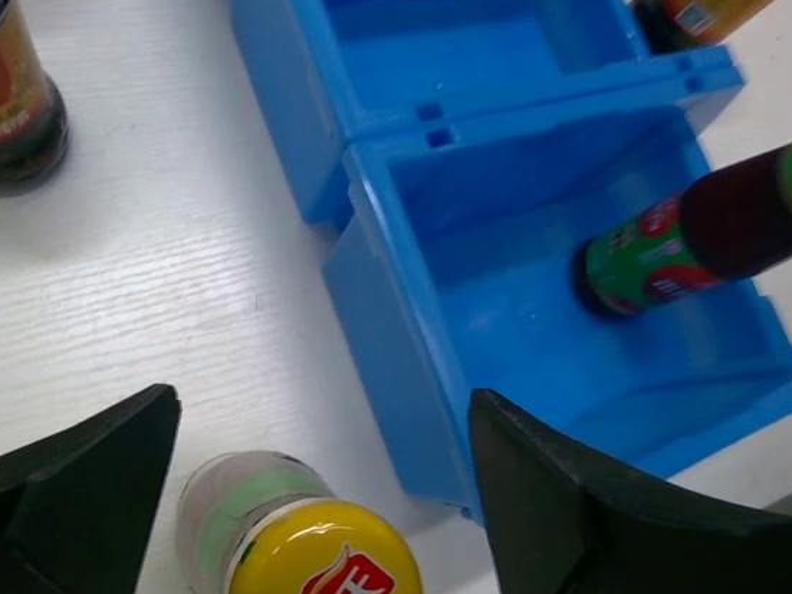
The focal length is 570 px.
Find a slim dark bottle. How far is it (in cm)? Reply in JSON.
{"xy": [742, 219], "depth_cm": 23.9}
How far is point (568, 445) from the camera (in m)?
0.10
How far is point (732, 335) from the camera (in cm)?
32.2
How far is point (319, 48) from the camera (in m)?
0.20
